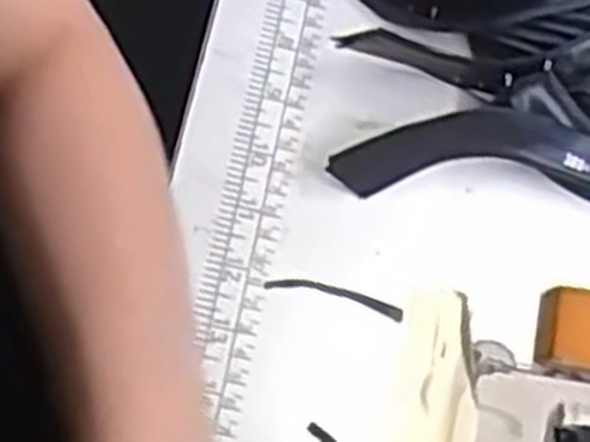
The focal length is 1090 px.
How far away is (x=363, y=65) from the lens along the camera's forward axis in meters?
0.460

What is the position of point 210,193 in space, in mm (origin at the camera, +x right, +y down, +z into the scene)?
(-33, -11, 429)

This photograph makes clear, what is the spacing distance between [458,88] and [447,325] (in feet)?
0.330

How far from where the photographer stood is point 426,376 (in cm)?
41.1

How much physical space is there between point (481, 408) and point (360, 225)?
8.4 cm

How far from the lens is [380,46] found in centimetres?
43.9

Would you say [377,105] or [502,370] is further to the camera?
[377,105]

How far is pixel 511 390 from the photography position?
0.409 metres

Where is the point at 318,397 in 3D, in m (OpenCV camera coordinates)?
(0.009, 0.066, 0.405)

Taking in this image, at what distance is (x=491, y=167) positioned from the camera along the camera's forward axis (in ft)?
1.446

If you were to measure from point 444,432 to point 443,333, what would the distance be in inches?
1.49

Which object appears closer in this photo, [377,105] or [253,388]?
[253,388]

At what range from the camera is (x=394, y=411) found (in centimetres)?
40.5

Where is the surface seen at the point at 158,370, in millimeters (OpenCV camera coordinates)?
(-38, 42, 302)

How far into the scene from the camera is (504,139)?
1.399ft

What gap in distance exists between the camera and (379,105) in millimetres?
457

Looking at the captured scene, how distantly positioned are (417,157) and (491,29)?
6.2cm

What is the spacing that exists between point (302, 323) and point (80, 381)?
13.4cm

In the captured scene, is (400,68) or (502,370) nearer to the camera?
(502,370)

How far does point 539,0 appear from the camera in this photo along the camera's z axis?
433 mm

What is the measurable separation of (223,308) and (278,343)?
0.083 ft
